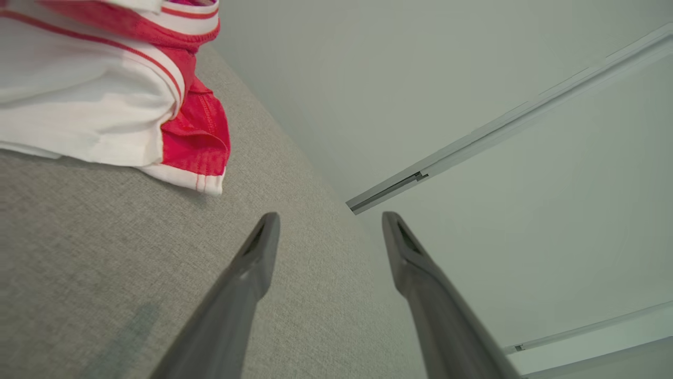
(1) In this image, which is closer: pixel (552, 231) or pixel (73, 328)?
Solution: Pixel (73, 328).
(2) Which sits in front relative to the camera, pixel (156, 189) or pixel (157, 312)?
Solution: Pixel (157, 312).
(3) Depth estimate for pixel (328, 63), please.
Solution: Approx. 59.4 cm.
